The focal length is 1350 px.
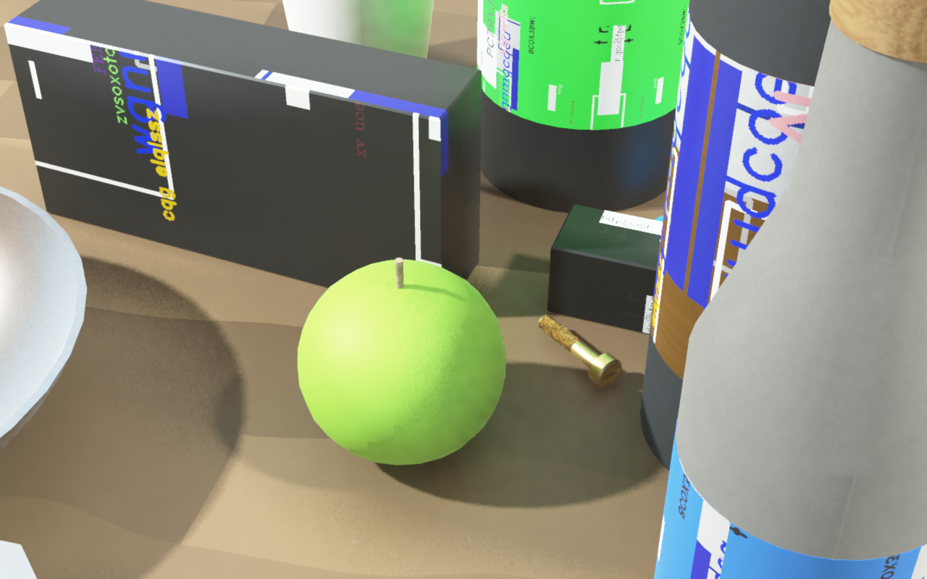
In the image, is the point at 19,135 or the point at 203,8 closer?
the point at 19,135

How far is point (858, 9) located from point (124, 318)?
34.3 cm

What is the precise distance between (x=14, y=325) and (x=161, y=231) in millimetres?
78

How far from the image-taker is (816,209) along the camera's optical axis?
234 mm

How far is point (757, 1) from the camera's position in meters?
0.327

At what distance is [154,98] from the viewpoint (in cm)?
48.5

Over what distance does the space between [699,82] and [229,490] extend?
0.638ft

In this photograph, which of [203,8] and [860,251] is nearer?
[860,251]

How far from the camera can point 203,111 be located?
480 millimetres

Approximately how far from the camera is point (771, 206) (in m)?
0.355

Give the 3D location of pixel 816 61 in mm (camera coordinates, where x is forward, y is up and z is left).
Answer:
(326, 55, -86)

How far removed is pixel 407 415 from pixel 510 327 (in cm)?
10.0

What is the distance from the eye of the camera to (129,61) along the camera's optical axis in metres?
0.479

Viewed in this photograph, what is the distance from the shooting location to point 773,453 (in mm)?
248

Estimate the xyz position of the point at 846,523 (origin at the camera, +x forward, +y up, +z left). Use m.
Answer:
(0.252, -0.044, -0.072)

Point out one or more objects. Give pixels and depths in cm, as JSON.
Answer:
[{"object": "bolt", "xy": [597, 363], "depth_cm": 46.0}]

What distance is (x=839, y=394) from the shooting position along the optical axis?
24.0 cm

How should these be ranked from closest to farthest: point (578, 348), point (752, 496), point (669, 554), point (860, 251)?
point (860, 251), point (752, 496), point (669, 554), point (578, 348)
